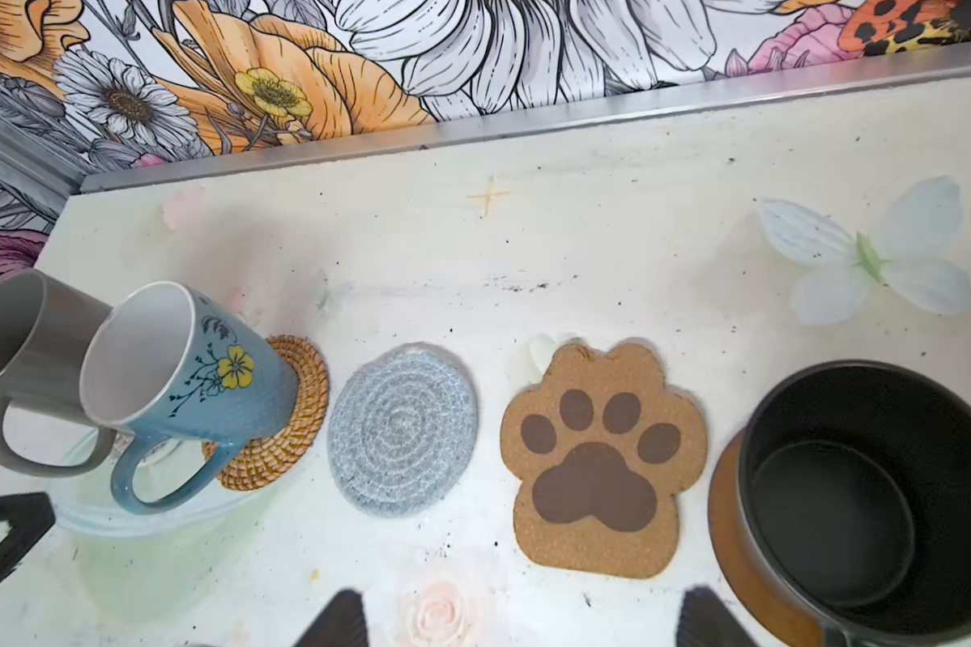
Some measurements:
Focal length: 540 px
<question>State whether the black mug located at (877, 500) appears left or right of the gripper.</question>
<answer>Right</answer>
<question>Along the tool's pointing axis, how far past the tip is the black mug located at (877, 500), in mm? No need to be exact.</question>
<answer>123 mm</answer>
